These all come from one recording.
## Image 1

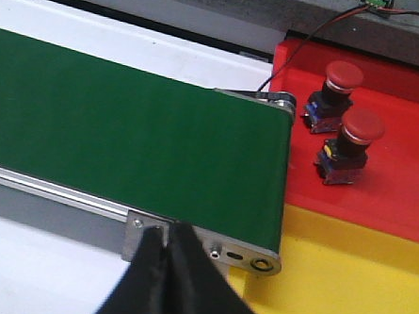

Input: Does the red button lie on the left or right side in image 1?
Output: Right
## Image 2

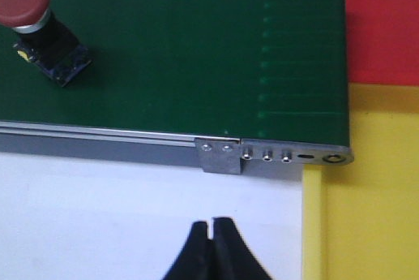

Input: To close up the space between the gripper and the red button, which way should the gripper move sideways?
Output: Left
